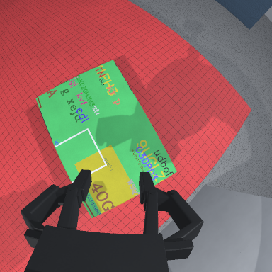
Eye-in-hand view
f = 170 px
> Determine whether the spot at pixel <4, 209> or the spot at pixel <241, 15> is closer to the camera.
The spot at pixel <4, 209>.
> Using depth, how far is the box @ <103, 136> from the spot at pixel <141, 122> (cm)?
5.0 centimetres.
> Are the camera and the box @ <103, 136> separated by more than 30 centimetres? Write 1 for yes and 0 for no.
0
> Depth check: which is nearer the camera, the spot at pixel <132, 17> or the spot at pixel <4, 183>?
The spot at pixel <4, 183>.
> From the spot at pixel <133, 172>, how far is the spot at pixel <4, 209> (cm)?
23.0 centimetres.
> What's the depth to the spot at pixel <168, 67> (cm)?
27.4 centimetres.
